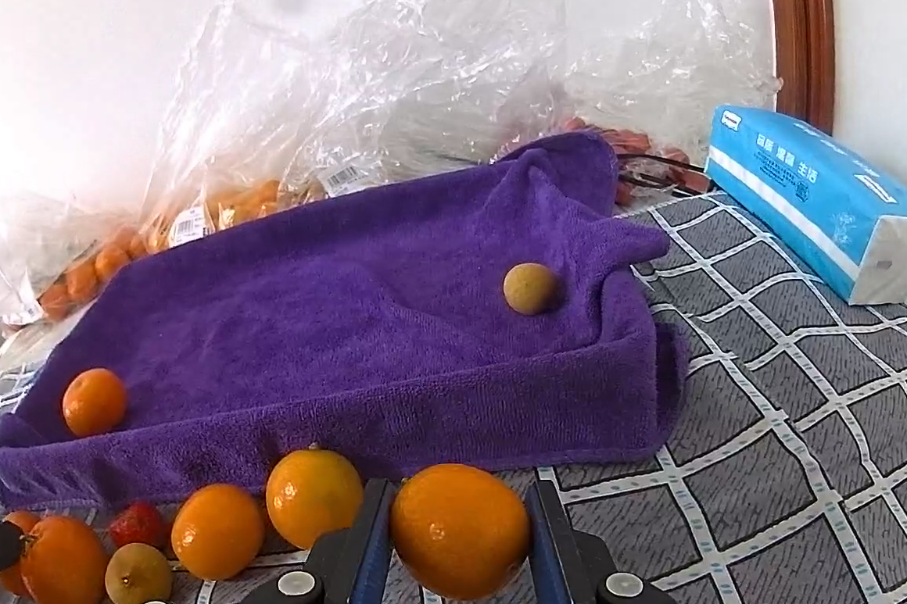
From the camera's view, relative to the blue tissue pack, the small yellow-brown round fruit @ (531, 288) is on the left.
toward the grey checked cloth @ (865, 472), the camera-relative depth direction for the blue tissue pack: closer
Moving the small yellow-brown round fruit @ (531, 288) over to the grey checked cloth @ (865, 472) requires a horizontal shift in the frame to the right.
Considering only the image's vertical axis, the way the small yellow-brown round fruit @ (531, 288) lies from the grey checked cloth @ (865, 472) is up.
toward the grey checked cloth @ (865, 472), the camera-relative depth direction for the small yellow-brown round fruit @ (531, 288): closer
